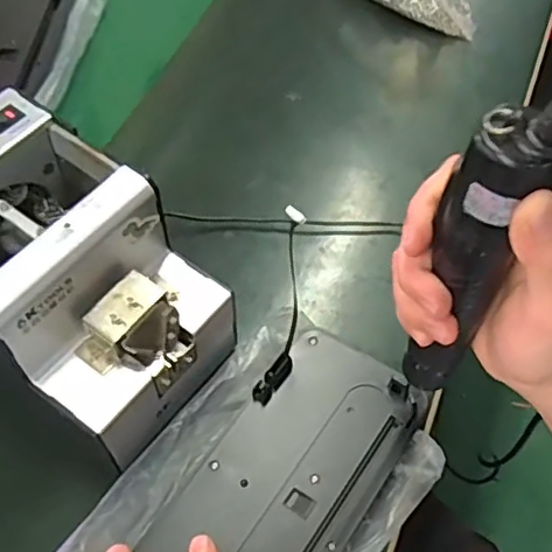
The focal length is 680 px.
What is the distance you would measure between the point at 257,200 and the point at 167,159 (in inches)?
3.44

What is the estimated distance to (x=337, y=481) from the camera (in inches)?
17.12

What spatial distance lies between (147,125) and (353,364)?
29.2cm

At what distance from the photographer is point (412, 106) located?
684 millimetres

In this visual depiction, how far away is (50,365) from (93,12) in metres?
0.426

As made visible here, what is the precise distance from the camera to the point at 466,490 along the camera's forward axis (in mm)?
1064

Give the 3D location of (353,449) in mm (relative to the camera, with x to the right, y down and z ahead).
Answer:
(53, 119, 447)

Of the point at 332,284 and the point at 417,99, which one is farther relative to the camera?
the point at 417,99

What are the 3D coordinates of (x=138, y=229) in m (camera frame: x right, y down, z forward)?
(-0.081, -0.026, 0.416)

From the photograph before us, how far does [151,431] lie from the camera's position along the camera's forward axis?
0.445m

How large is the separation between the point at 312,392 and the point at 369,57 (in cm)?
40.3

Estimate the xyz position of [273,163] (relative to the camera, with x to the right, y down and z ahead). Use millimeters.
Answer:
(0, -95, 607)

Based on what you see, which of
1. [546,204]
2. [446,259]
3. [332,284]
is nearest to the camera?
[546,204]

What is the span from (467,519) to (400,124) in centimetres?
70.0

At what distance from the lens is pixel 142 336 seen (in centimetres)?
41.2

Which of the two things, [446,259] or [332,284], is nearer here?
[446,259]

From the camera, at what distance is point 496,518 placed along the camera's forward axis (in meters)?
1.048

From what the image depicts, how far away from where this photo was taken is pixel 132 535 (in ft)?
1.418

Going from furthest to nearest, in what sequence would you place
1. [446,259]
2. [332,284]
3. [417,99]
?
[417,99]
[332,284]
[446,259]

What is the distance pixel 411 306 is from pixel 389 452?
0.145 meters

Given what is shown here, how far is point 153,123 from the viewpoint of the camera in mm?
622

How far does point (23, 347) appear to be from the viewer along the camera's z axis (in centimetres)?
40.0
